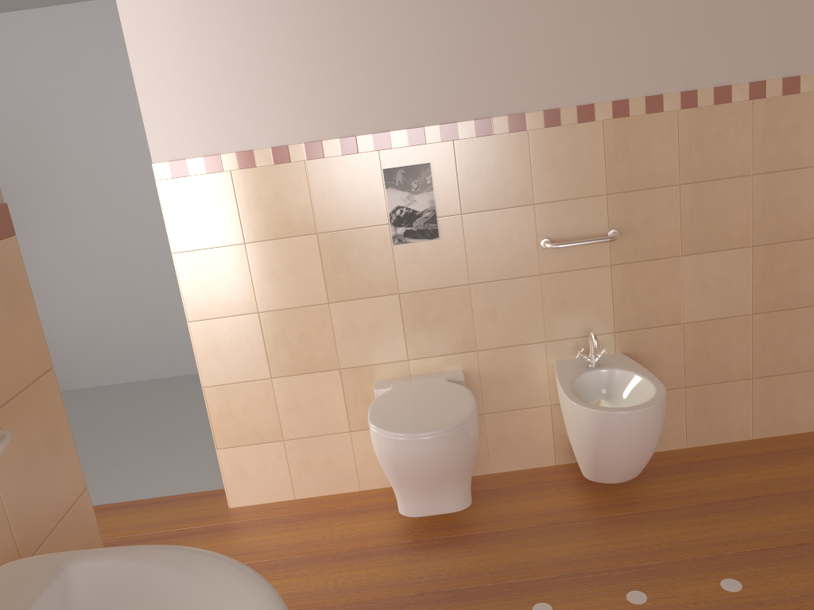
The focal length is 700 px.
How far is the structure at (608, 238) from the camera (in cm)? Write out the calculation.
Opposite edges: (540, 244), (619, 234)
Real size ~ 29.3 cm
Size in pixels = sqrt((619 - 540)**2 + (244 - 234)**2) = 80 px
Depth = focal length * real size / size in pixels = 700 * 29.3 / 80 = 256.4 cm
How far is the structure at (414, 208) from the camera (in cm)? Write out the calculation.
Opposite edges: (406, 166), (415, 242)
Real size ~ 27.8 cm
Size in pixels = sqrt((415 - 406)**2 + (242 - 166)**2) = 77 px
Depth = focal length * real size / size in pixels = 700 * 27.8 / 77 = 252.7 cm
